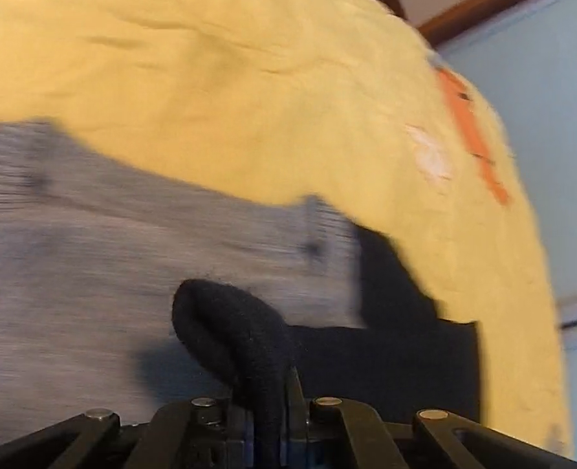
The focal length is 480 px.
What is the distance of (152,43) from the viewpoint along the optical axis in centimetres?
22.3

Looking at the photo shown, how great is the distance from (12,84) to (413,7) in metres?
2.175

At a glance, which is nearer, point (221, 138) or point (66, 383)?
point (66, 383)

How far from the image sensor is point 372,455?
7.6 cm

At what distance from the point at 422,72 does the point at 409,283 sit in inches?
10.33

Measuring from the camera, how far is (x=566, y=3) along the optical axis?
0.951 metres

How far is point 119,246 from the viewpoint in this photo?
18.1 cm

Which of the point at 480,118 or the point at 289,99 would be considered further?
the point at 480,118

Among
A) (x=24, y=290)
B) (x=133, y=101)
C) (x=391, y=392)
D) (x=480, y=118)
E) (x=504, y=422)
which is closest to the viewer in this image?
(x=24, y=290)

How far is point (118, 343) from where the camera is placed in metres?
0.169

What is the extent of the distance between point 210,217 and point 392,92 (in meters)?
0.248

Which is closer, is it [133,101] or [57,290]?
[57,290]

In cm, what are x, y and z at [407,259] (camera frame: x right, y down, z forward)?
(8.4, 1.7, 33.7)

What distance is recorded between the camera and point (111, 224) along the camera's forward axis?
18.2cm

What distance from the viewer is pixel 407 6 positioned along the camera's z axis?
2.013 m

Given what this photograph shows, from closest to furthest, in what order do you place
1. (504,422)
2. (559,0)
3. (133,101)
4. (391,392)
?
(133,101), (391,392), (504,422), (559,0)

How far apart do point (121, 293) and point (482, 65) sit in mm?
1191

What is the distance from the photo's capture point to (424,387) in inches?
11.62

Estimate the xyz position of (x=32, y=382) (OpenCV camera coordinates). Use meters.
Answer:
(-0.085, 0.049, 0.140)

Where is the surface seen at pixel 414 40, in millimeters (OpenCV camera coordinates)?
(141, -216, 497)

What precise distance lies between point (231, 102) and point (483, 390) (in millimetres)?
298

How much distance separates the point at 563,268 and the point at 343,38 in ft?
2.610

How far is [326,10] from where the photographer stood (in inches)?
14.23
